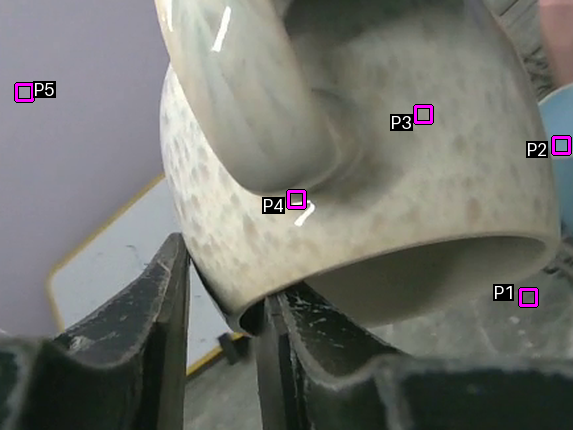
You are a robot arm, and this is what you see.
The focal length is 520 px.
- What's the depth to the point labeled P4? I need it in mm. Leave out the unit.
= 103
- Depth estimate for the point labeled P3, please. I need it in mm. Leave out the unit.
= 101
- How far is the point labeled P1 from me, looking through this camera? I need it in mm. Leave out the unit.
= 387
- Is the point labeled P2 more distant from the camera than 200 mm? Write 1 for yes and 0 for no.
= 1
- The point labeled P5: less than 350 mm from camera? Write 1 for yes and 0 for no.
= 0
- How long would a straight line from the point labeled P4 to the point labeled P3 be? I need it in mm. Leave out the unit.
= 29
